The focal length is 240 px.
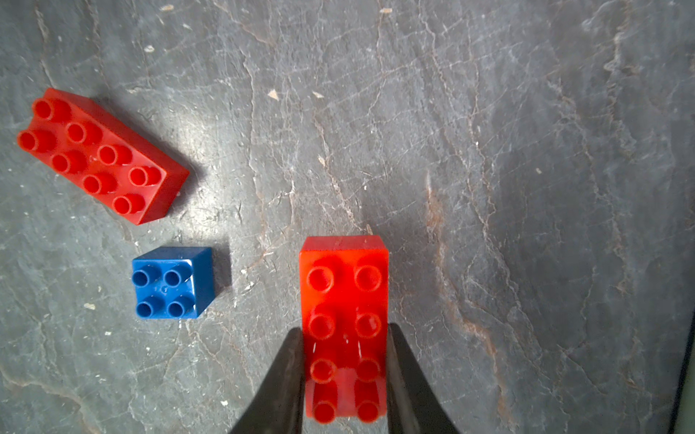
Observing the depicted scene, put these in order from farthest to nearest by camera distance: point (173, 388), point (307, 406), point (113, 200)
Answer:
point (173, 388) → point (113, 200) → point (307, 406)

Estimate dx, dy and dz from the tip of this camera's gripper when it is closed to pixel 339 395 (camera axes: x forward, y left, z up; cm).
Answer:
(-0.5, 0.2, -1.4)

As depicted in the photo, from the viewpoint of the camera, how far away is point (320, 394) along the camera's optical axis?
0.290 ft

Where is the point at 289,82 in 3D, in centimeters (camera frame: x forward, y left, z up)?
(13.1, 2.8, 6.4)

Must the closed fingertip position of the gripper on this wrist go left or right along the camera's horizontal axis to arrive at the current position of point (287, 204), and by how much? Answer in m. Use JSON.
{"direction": "left", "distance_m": 0.033}

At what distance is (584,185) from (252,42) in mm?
204

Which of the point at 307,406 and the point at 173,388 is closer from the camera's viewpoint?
the point at 307,406

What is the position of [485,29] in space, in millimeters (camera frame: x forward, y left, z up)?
(130, -76, 90)

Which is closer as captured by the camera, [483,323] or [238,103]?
[238,103]

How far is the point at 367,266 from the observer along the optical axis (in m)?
0.085

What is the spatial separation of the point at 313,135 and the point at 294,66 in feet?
0.114

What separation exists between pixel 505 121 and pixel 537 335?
5.12 inches

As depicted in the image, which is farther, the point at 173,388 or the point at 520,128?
the point at 173,388

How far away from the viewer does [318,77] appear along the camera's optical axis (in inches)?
5.18

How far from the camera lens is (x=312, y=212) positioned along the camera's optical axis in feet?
0.469

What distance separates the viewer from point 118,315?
0.150 m

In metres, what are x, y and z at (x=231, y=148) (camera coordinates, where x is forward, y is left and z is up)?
(0.136, 0.062, 0.032)

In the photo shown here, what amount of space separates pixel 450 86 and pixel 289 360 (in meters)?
0.144

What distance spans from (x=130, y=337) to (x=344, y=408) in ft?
0.486

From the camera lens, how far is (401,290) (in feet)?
0.498

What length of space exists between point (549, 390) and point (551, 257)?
0.090m

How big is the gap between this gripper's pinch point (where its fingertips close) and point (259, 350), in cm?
8.8

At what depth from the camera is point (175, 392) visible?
0.159 meters

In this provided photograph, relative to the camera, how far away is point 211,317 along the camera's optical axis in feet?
0.499

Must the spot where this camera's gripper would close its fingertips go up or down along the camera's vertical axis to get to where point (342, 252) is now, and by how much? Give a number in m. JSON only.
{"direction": "up", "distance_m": 0.036}

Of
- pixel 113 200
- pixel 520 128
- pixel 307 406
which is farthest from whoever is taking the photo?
pixel 520 128

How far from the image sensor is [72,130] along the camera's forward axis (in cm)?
11.3
